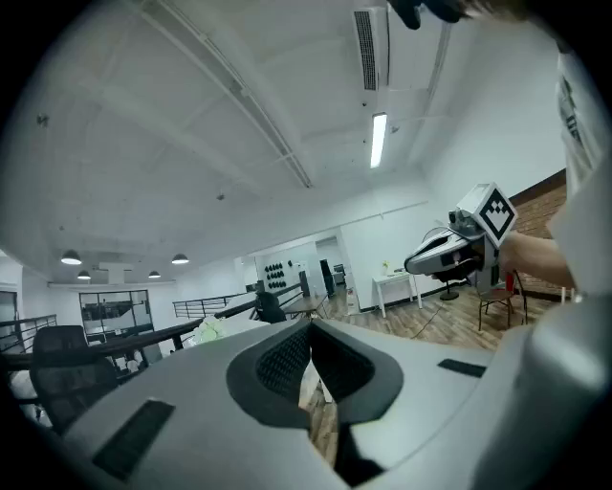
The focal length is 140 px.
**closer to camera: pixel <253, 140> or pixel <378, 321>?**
pixel <253, 140>

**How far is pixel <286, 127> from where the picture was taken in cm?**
~191 cm

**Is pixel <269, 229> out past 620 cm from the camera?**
no

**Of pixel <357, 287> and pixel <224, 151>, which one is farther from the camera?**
pixel <357, 287>

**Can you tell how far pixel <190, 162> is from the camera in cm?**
~209 cm

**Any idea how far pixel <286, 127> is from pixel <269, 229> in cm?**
~270 cm

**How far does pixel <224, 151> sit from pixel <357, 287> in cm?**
~412 cm

